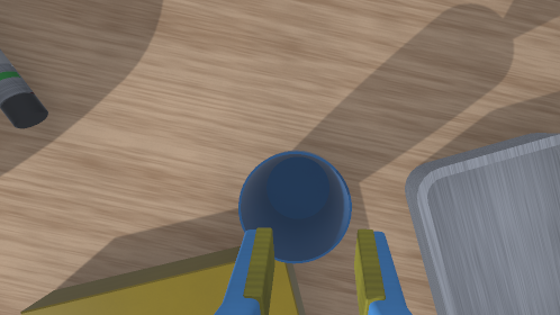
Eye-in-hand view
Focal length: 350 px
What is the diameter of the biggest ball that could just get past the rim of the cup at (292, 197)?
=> 49 millimeters
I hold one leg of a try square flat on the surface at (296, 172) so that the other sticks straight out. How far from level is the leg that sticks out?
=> 90°
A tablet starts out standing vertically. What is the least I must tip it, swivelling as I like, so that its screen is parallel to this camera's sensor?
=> 83°
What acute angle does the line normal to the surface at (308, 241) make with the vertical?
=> 85°
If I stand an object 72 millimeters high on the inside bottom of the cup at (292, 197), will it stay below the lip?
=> no
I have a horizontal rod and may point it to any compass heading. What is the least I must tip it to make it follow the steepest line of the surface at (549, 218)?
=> 0°
